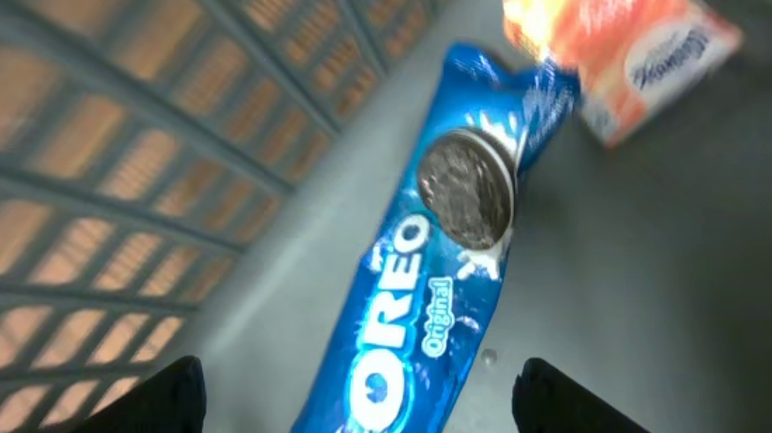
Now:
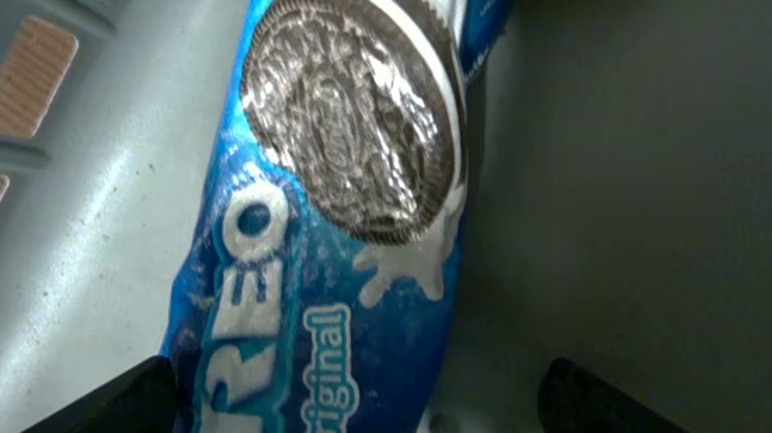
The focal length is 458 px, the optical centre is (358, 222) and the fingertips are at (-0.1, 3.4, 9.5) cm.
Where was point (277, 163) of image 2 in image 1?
[428, 208]
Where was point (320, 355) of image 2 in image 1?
[436, 300]
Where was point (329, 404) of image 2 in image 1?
[439, 323]
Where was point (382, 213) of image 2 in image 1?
[475, 235]
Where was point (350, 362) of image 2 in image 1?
[451, 304]
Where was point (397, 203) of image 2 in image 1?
[483, 233]
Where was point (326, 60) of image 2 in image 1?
[460, 167]
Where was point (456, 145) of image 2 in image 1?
[512, 209]
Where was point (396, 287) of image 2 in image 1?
[476, 271]
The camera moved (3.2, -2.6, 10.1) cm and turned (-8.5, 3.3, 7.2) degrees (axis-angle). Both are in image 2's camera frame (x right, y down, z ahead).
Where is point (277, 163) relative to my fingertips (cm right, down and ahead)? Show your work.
Same point in image 1: (428, 208)
Lens distortion: small
Corrected for the turn = (428, 208) rotated by (8.5, -3.3, -7.2) degrees = (396, 133)
Parallax in x = 396 − 277 = 119 px
Pixels from centre = 396 − 358 = 38 px
Depth = (focal length × move right − pixels from centre × move ahead) ÷ parallax = (458 × 3.2 − 38 × 10.1) ÷ 119 = (1465.6 − 383.8) ÷ 119 = 1081.8 ÷ 119 = 9.1 cm
Right of the camera = (x − centre x) × depth ÷ focal length = (277 − 358) × 9.1 ÷ 458 = -1.6 cm
Down from the camera = (y − centre y) × depth ÷ focal length = (163 − 222) × 9.1 ÷ 458 = -1.2 cm
Offset = (right, down, depth) − fingertips = (-1.6, -1.2, 9.1) − (-0.1, 3.4, 9.5) = (-1.5, -4.6, -0.4) cm
Would the fingertips close on that exact spot? no
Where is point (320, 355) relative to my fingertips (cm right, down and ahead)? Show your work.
Same point in image 1: (436, 300)
Lens distortion: small
Corrected for the turn = (436, 300) rotated by (8.5, -3.3, -7.2) degrees = (413, 223)
Parallax in y = 223 − 355 = -132 px
Pixels from centre = 223 − 222 = 1 px
Depth = (focal length × move down − pixels from centre × move ahead) ÷ parallax = (458 × (-2.6) − 1 × 10.1) ÷ (-132) = (-1190.8 − 10.1) ÷ (-132) = -1200.9 ÷ (-132) = 9.1 cm
Right of the camera = (x − centre x) × depth ÷ focal length = (320 − 358) × 9.1 ÷ 458 = -0.8 cm
Down from the camera = (y − centre y) × depth ÷ focal length = (355 − 222) × 9.1 ÷ 458 = 2.6 cm
Offset = (right, down, depth) − fingertips = (-0.8, 2.6, 9.1) − (-0.1, 3.4, 9.5) = (-0.7, -0.8, -0.4) cm
Would the fingertips close on that exact spot? yes
